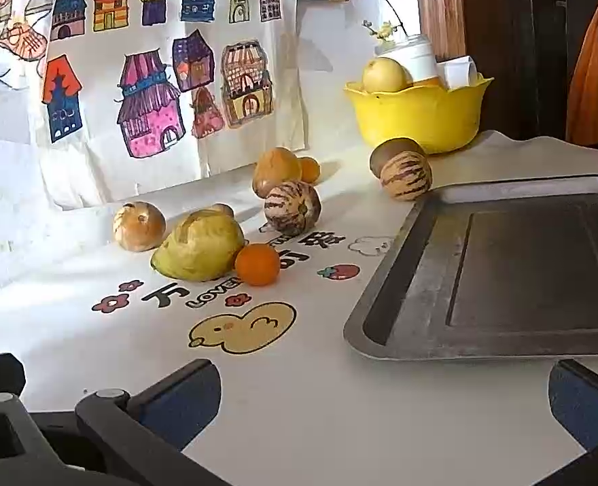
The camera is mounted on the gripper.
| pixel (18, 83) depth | 0.411 meters |
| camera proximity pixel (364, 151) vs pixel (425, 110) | pixel (425, 110) |
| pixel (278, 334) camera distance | 0.303 meters |
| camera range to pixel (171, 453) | 0.071 meters |
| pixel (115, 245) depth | 0.498 meters |
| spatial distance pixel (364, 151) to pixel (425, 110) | 0.139 meters |
